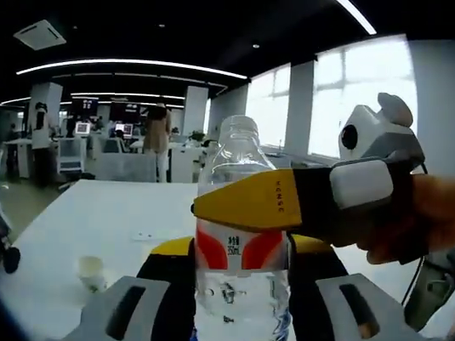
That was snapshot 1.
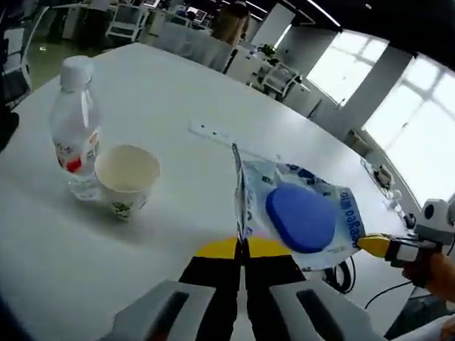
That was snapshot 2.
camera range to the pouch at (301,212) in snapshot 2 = 0.180 m.
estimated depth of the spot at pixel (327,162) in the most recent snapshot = 0.692 m.
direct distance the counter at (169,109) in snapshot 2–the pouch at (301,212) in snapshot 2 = 0.378 m.
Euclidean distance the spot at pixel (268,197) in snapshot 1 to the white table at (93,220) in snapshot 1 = 0.698 m.
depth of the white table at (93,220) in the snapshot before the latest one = 0.507 m.
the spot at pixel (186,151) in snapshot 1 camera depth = 3.285 m.
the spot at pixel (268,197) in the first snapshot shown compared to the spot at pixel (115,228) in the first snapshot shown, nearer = The spot at pixel (268,197) in the first snapshot shown.
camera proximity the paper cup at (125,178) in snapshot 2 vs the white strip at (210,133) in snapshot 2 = The paper cup.
